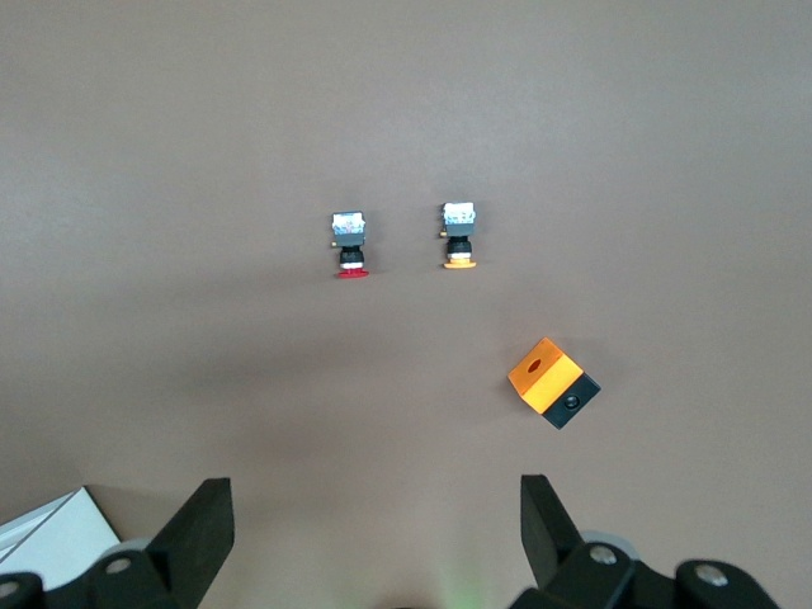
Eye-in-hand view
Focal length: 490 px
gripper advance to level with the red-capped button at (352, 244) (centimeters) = 43
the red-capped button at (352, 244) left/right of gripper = left
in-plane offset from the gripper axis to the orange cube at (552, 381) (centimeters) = right by 18, down by 7
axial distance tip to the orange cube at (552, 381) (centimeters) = 40
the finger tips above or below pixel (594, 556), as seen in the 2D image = above
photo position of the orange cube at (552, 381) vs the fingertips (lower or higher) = higher
